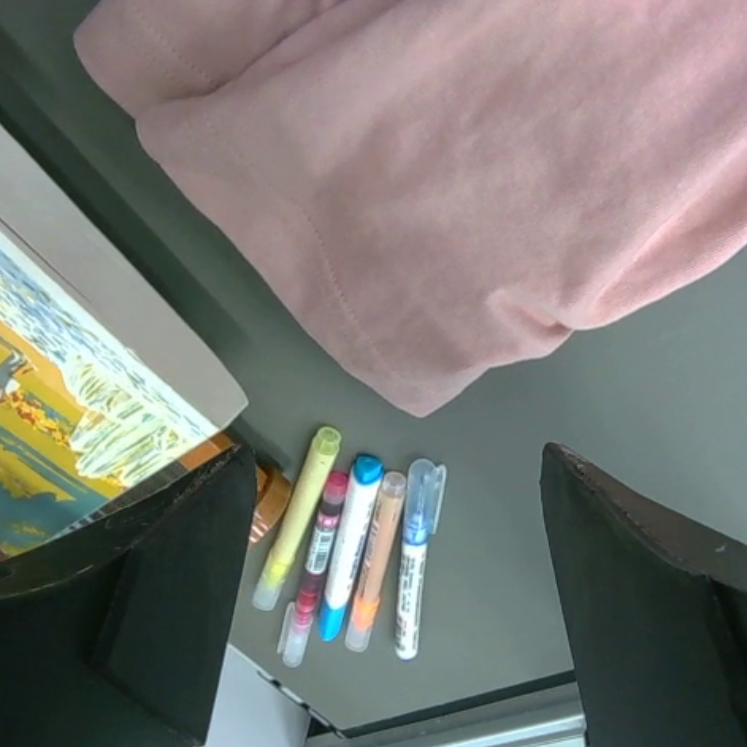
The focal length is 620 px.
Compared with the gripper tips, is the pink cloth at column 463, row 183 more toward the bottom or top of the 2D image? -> Top
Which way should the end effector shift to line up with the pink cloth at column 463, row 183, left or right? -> Right
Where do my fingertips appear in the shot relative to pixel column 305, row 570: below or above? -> Above
